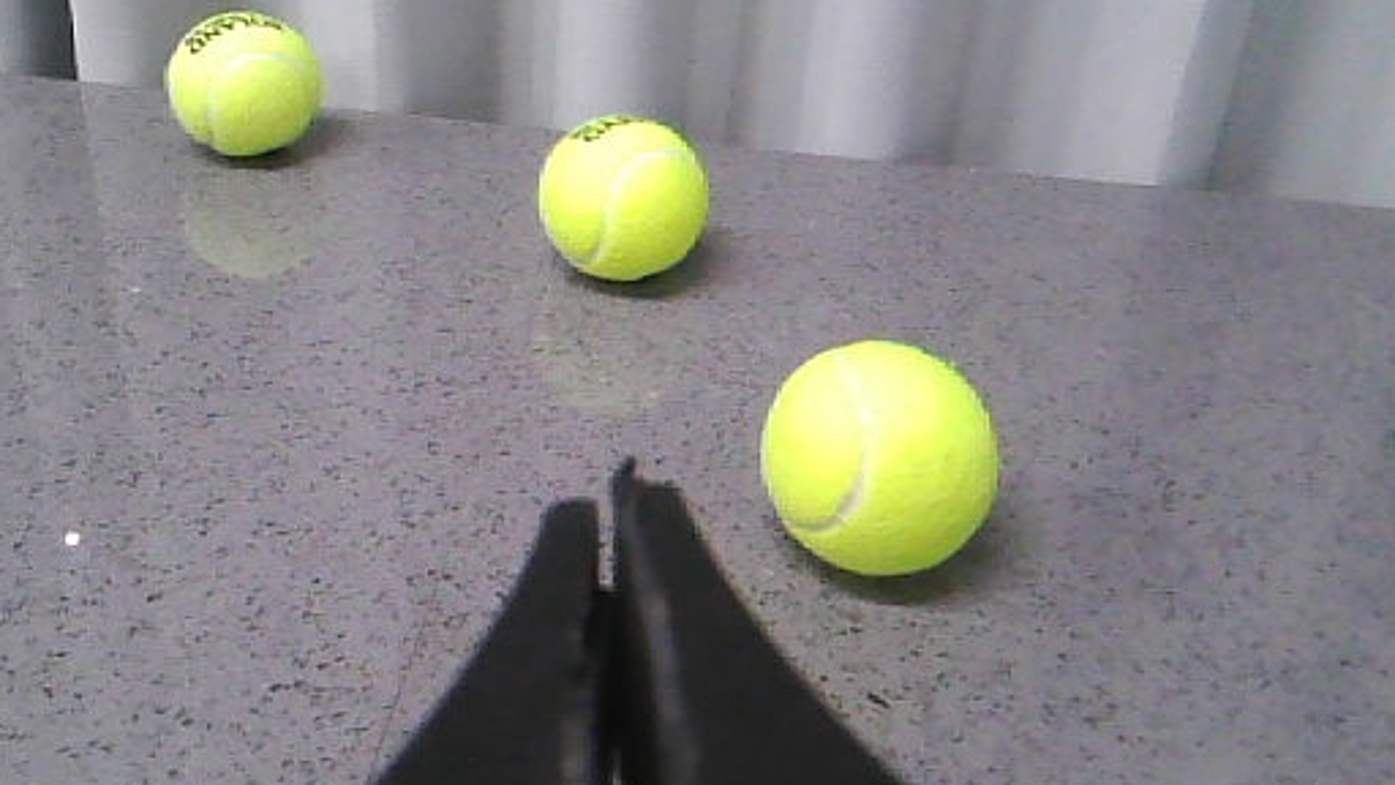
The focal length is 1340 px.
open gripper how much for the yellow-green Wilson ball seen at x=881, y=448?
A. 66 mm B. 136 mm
A. 66 mm
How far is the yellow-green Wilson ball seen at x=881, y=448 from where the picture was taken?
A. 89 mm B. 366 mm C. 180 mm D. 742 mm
B. 366 mm
